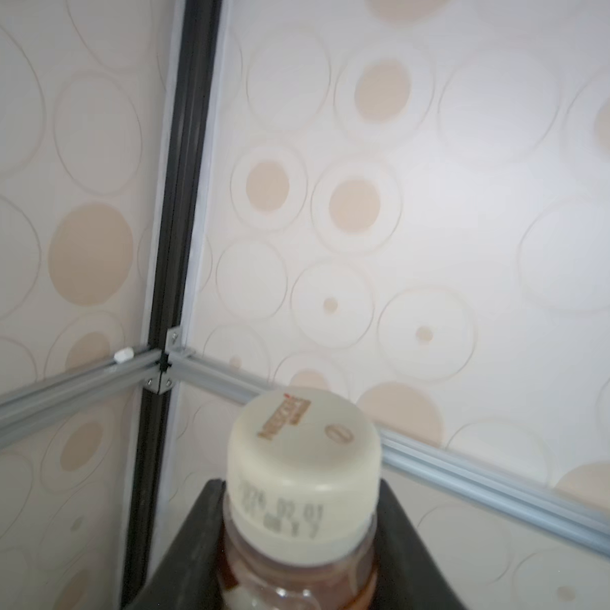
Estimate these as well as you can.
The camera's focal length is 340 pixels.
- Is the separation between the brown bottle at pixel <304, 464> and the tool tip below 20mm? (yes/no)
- no
